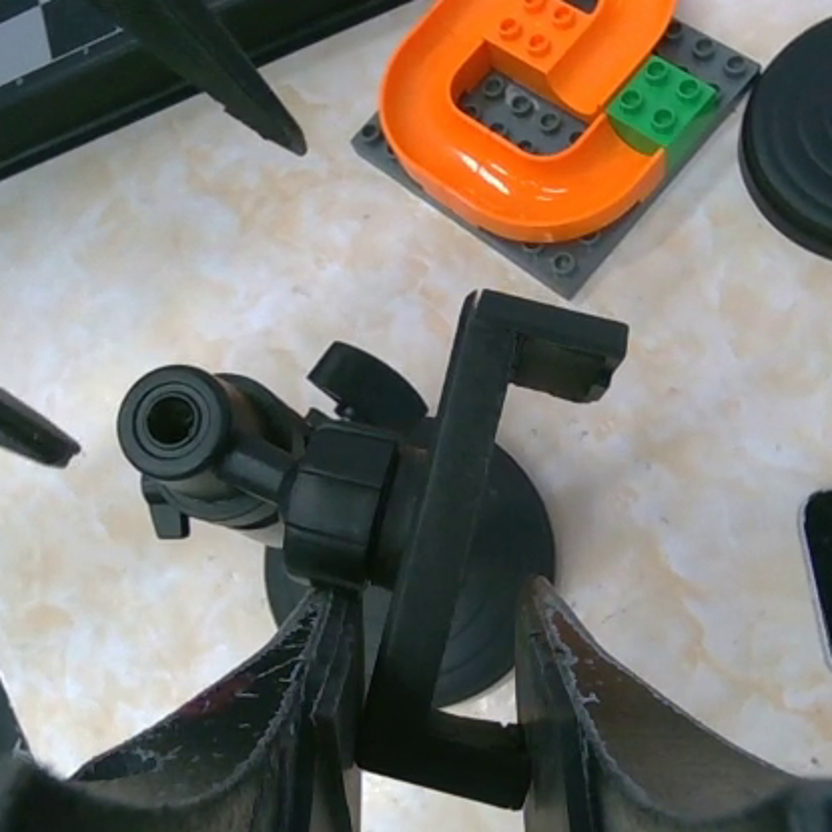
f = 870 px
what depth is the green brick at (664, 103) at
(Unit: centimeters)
34.3 centimeters
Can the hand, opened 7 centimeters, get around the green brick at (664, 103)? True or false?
true
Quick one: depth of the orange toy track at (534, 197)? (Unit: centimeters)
35.1 centimeters
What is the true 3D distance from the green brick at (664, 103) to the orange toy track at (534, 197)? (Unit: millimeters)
63 millimeters
